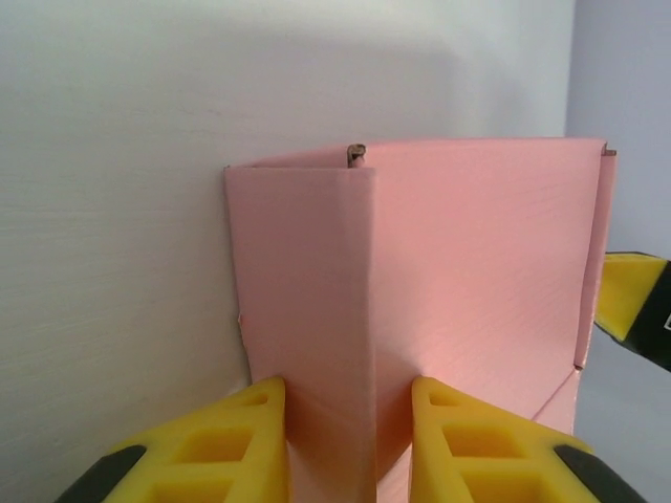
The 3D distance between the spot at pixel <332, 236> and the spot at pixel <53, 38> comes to 5.4 cm.
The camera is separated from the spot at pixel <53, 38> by 6.4 cm.
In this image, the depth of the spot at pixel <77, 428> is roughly 7.2 cm.
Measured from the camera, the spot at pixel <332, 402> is 8.0 cm away.
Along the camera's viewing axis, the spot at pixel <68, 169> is 6.7 cm out.
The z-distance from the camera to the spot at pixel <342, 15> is 12.6 cm.
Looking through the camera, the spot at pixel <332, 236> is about 7.2 cm away.
